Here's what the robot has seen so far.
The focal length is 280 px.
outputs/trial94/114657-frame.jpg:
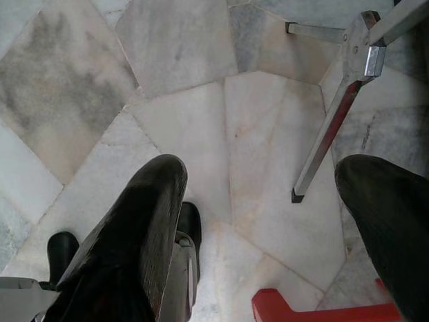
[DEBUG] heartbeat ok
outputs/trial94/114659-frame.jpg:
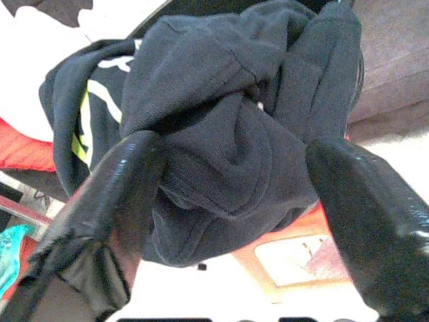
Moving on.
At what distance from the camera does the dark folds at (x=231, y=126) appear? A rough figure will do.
11 centimeters

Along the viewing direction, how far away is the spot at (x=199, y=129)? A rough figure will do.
10 centimeters

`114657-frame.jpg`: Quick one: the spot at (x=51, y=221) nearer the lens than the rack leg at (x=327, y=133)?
No

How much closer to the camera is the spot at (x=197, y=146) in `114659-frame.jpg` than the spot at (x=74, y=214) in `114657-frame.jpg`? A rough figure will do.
53 centimeters

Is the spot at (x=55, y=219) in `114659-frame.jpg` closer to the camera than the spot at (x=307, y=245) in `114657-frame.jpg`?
Yes

